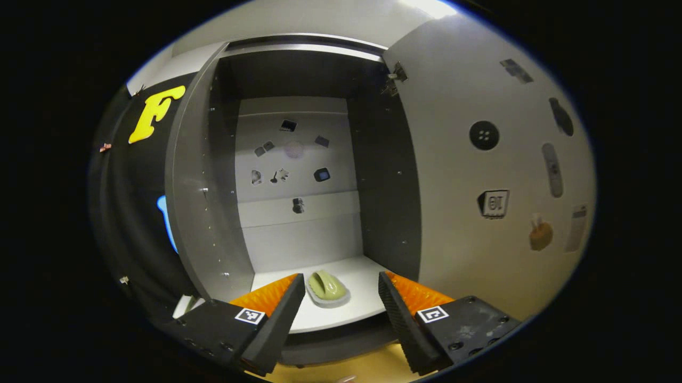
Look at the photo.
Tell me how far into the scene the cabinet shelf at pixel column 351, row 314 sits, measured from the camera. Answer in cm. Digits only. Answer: 23.3
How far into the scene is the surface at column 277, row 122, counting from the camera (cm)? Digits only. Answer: 45.1
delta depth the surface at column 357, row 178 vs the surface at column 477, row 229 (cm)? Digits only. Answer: 35.6
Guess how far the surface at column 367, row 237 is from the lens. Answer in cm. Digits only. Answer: 49.7
